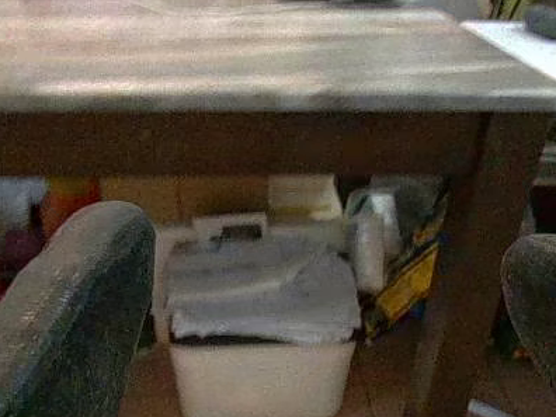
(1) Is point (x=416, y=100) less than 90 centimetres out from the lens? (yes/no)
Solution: Yes.
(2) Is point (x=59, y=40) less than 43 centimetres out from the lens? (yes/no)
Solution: No.
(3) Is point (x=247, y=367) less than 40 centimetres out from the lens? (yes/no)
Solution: No.
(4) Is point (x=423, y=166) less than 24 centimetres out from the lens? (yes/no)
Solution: No.
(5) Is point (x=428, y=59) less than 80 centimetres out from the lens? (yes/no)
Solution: Yes.
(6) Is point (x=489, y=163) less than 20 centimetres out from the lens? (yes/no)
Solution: No.
